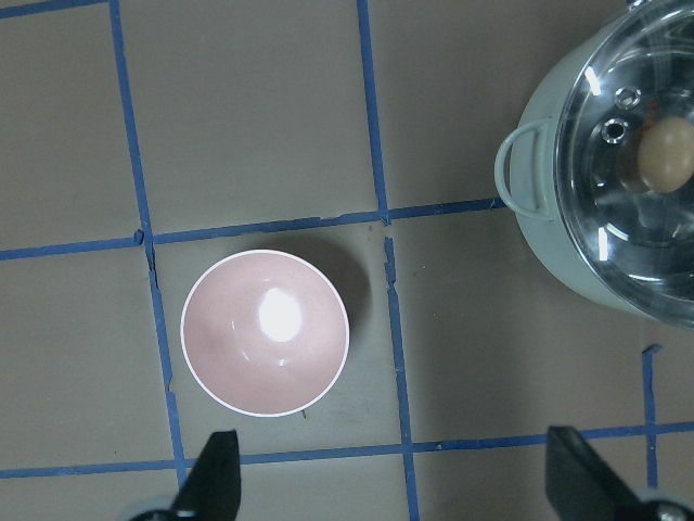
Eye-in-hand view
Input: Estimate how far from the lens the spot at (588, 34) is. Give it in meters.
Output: 0.457 m, roughly.
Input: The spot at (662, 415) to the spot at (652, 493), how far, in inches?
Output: They're about 3.2 in apart.
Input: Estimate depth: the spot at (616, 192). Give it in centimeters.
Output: I'd say 42.2 cm.
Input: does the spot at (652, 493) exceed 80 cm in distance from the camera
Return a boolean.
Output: False
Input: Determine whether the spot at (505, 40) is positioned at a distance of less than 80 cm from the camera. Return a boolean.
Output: True
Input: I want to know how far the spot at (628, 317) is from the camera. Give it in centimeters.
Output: The depth is 48.1 cm.
